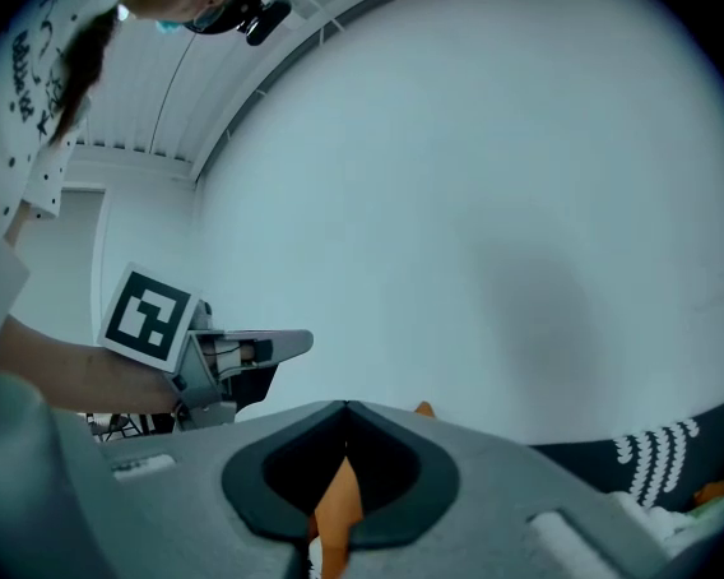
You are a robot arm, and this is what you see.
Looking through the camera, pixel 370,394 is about 21.1 in away.
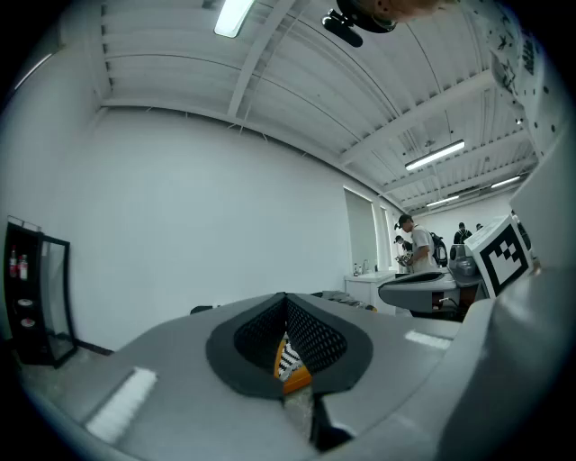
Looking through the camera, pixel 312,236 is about 69.7 in away.
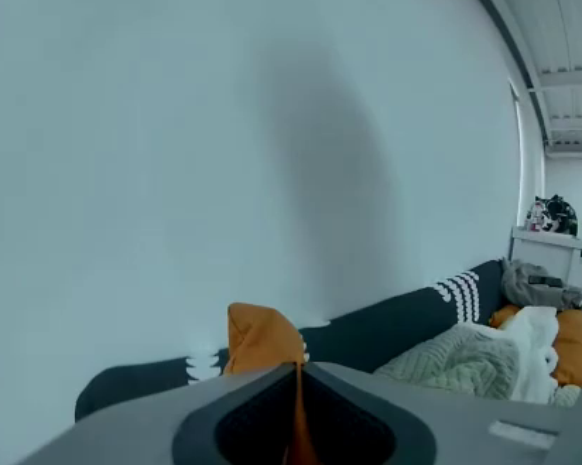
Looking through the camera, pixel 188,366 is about 9.2 in away.
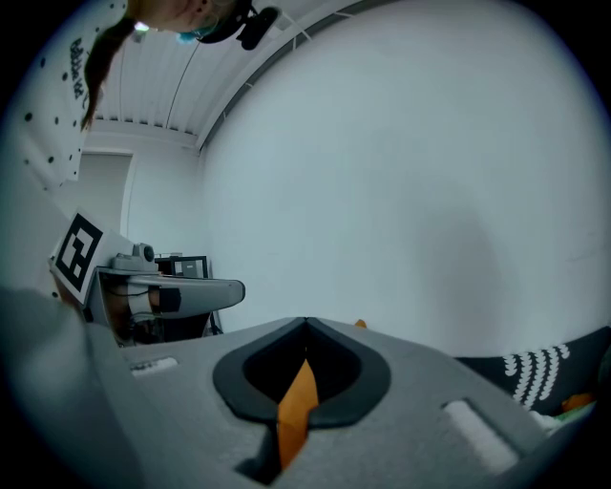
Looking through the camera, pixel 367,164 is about 17.2 in away.
